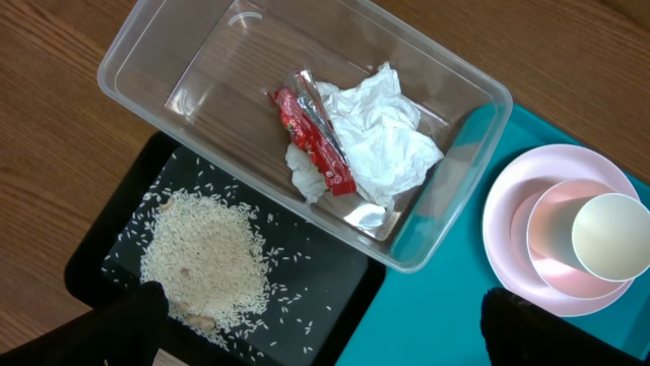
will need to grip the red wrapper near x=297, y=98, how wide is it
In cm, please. About 4.1 centimetres
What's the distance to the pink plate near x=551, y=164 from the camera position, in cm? About 37.2 centimetres
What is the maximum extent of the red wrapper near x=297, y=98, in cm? About 12.3 centimetres
